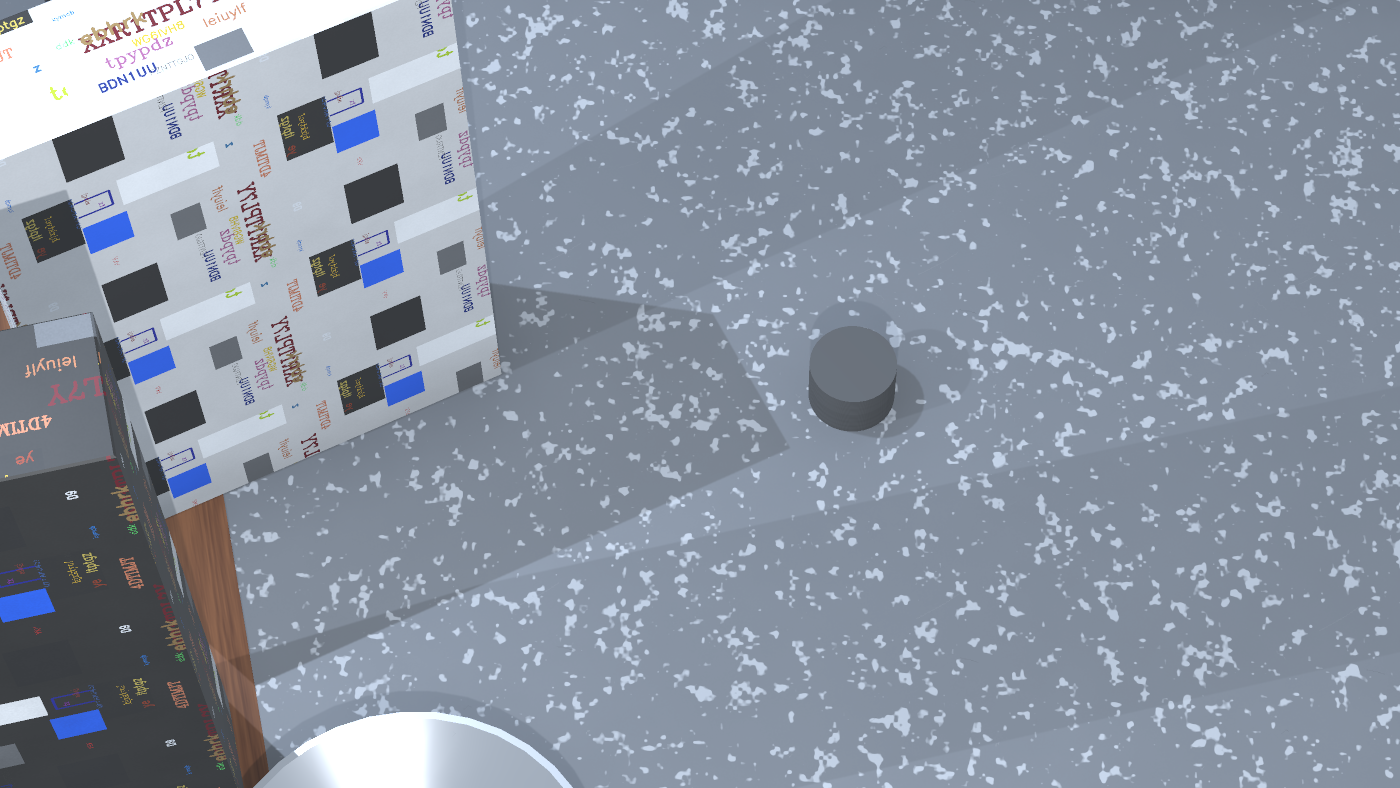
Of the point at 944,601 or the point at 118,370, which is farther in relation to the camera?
the point at 944,601

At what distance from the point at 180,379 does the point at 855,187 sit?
0.33 meters

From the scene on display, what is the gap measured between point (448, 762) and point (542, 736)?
0.139 feet

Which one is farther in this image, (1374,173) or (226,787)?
(1374,173)

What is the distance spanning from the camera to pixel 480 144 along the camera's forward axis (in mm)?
1438

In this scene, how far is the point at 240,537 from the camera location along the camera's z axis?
1345 millimetres

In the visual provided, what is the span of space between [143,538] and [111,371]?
56 millimetres

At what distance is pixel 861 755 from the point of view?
1.29 meters

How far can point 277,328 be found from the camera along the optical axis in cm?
126.7

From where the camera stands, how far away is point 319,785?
1274mm

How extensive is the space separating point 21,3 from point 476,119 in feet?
0.73

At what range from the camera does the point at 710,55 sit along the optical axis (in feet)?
4.79

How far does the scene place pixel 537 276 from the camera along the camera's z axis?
140.5 cm

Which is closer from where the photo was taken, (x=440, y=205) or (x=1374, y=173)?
(x=440, y=205)

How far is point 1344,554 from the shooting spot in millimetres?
1335

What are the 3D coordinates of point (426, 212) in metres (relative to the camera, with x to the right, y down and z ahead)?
(-0.106, -0.070, 1.248)

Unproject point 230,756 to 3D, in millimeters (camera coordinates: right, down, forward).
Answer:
(-182, 141, 1249)
